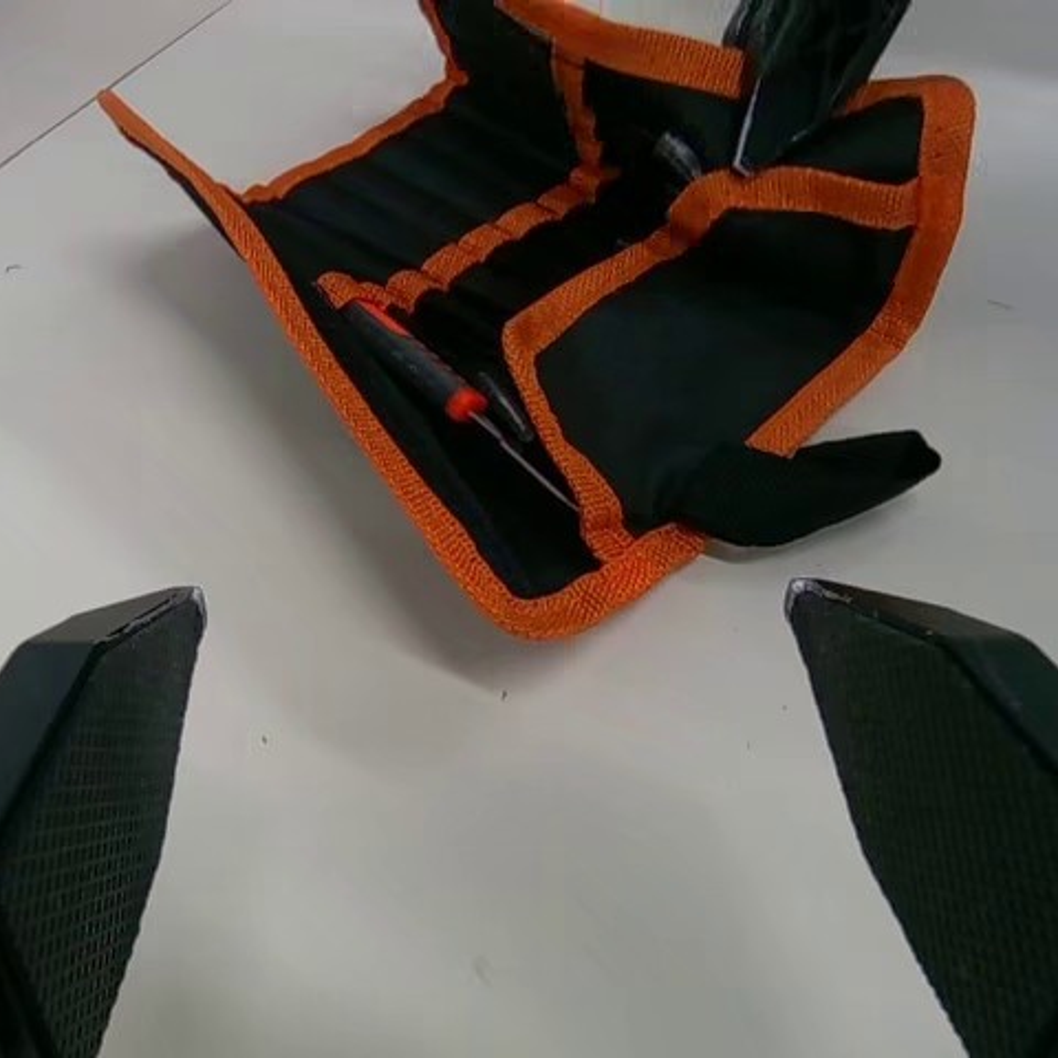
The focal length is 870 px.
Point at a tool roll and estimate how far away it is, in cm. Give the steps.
Pixel: (644, 378)
Opposite edges: (313, 372), (967, 174)
Size in the image = √((967 − 313)² + (372 − 174)²) = 683 px
True size ≈ 15.2 cm
Depth = focal length × true size ÷ size in the image = 870 × 15.2 ÷ 683 = 19.4 cm
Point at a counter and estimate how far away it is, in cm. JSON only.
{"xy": [380, 880], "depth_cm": 14.8}
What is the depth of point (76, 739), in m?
0.067
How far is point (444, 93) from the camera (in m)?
0.280
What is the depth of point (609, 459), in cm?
19.0
